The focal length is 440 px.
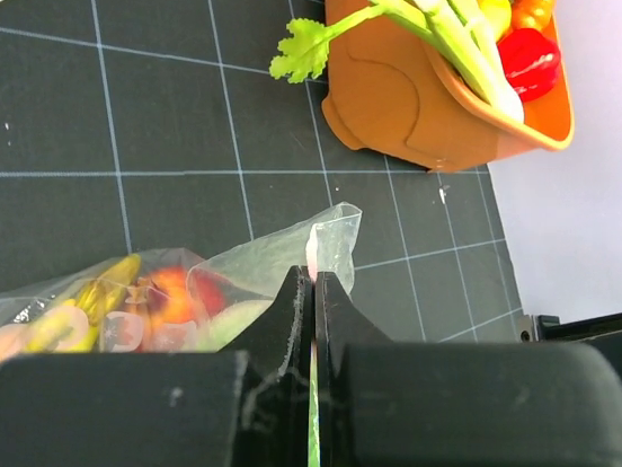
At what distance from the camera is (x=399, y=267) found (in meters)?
0.52

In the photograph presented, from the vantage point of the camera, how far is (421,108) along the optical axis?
40.3cm

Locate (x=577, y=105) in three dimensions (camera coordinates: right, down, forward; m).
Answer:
(0.383, -0.184, 0.618)

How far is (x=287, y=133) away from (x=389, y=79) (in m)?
0.12

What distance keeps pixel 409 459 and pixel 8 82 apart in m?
0.38

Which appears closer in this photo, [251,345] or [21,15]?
[251,345]

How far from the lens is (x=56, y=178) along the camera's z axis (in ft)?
1.05

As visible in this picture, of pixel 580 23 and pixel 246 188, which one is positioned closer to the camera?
pixel 246 188

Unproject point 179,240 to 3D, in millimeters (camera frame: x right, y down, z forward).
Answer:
(-107, 6, 365)

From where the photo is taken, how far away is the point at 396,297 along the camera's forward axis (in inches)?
19.98

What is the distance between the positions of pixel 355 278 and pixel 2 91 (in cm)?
34.2

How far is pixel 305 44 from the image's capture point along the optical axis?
0.984 feet

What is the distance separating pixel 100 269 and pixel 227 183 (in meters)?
0.13

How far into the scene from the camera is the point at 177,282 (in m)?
0.33

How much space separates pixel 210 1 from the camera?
432 millimetres

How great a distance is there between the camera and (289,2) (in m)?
0.50

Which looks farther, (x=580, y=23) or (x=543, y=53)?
(x=580, y=23)
